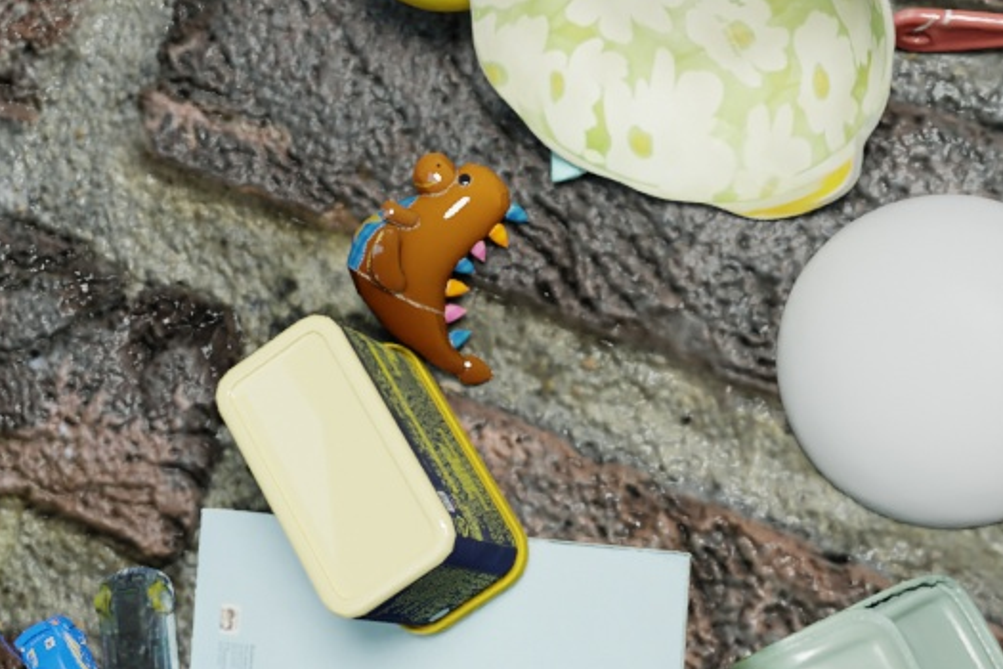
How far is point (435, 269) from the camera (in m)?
0.816
